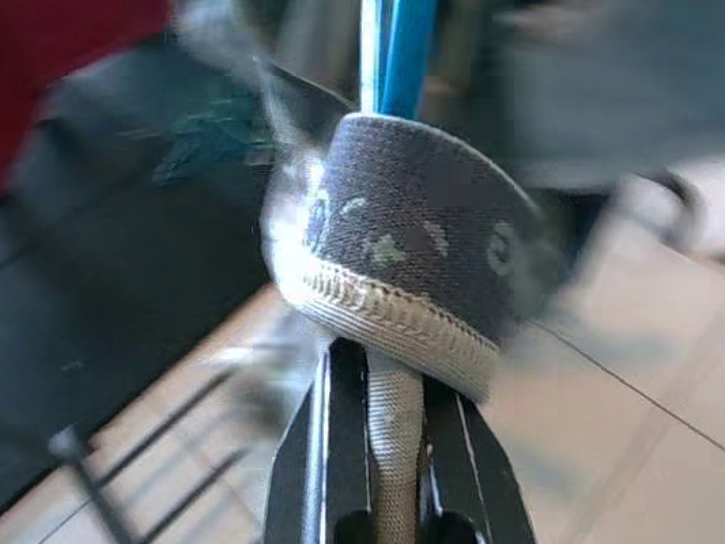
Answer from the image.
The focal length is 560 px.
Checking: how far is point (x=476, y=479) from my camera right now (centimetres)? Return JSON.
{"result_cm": 7.1}
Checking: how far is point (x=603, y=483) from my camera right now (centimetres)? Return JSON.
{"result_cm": 79.0}
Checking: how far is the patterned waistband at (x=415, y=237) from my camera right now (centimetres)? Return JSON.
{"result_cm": 8.0}
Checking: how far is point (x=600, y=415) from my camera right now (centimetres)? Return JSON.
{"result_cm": 83.9}
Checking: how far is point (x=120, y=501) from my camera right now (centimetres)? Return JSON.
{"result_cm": 83.2}
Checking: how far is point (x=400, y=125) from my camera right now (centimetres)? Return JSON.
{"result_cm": 8.1}
